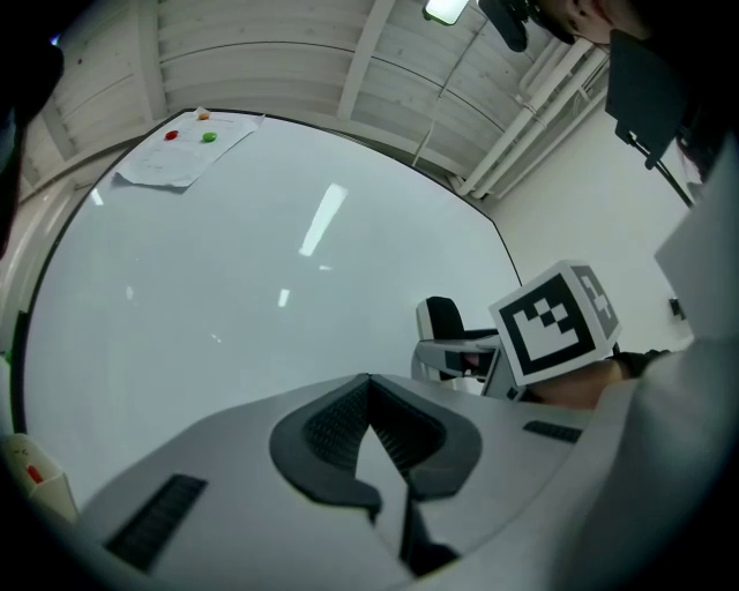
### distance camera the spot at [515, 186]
About 52.8 inches.

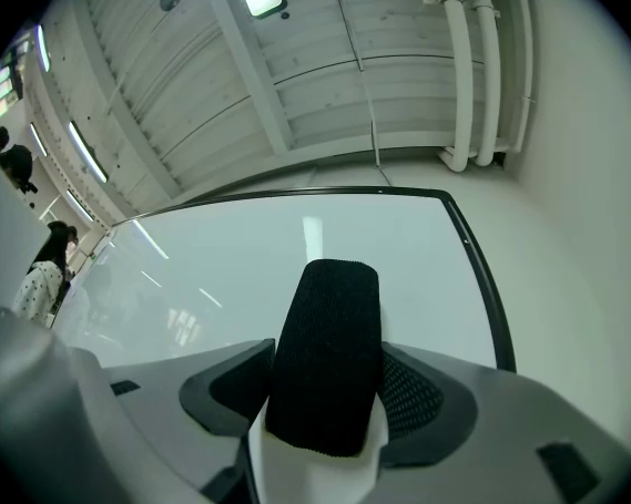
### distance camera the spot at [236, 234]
About 7.8 inches.

